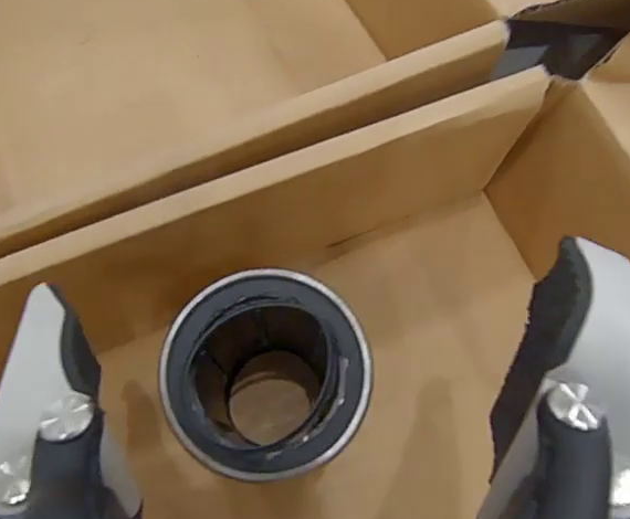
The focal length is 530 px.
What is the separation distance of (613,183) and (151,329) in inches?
6.68

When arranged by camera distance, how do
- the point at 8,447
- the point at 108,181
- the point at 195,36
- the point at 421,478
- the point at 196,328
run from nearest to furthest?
the point at 8,447, the point at 196,328, the point at 108,181, the point at 421,478, the point at 195,36

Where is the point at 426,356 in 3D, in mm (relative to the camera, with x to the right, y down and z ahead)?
(42, 37, 199)

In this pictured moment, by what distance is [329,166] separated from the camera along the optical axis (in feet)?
0.516

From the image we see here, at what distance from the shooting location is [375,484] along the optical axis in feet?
0.599

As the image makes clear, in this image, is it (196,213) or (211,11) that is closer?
(196,213)

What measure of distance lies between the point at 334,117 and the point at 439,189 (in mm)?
59

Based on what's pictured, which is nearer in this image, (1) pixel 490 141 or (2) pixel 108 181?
(2) pixel 108 181

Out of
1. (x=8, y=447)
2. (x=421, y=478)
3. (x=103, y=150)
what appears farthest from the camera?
(x=103, y=150)

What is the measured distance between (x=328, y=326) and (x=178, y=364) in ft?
0.123

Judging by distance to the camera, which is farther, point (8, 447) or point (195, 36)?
point (195, 36)

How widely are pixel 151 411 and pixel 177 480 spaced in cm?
2.6

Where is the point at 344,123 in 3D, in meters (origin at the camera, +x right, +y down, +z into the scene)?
(0.009, -0.043, 0.168)

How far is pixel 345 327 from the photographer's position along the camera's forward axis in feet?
0.432

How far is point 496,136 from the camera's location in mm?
182

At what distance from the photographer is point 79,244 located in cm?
14.6

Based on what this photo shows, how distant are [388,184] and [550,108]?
0.062 meters

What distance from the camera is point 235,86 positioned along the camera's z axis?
242mm

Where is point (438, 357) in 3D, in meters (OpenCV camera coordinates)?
(0.046, 0.037, 0.199)

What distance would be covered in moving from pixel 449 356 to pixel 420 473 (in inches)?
1.72

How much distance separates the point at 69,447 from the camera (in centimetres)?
8.2

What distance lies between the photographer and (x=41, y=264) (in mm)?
144

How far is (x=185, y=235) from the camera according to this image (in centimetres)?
16.0
